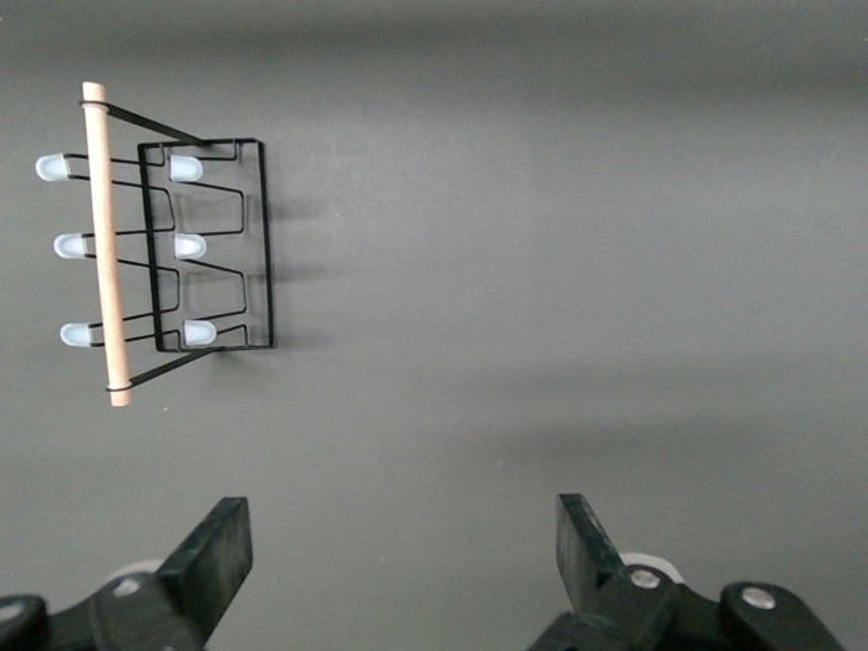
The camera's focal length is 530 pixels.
Operator: How far is the wooden handle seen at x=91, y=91 from the end of the gripper fingers?
a) 0.975 metres
b) 0.635 metres
c) 0.413 metres
d) 1.497 metres
Robot: c
